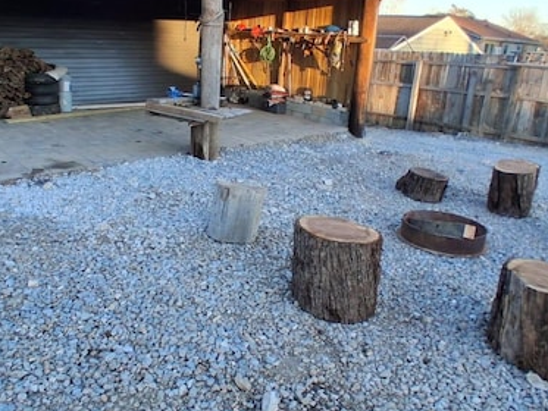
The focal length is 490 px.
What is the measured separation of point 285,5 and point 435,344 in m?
8.96

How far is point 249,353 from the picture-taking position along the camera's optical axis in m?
2.72

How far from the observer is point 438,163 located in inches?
299

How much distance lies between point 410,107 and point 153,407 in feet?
32.1

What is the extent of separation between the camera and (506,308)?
279 centimetres

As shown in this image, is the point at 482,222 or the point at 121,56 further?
the point at 121,56

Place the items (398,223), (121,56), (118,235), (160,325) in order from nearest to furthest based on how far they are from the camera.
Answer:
(160,325)
(118,235)
(398,223)
(121,56)

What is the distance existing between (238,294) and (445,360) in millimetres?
1314

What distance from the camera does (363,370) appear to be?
2.68 metres

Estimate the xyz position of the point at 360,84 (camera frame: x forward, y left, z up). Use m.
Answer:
(8.40, -1.48, 2.10)

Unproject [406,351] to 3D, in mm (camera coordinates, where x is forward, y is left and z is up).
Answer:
(2867, -746, -824)

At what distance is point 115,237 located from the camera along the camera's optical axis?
13.1ft

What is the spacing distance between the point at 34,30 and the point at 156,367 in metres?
8.18

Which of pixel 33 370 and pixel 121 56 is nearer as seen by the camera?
pixel 33 370

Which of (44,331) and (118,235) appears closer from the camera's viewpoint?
(44,331)

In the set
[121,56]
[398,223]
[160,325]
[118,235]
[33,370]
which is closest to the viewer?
[33,370]

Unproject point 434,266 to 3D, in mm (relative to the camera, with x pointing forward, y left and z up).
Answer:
(3979, -1265, -477)

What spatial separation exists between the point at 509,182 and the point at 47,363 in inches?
184

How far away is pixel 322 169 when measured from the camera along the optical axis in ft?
21.5

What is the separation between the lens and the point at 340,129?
346 inches

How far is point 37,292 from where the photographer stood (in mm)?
3101

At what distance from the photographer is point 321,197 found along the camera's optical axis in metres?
5.46

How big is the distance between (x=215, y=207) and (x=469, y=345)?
2.11 m
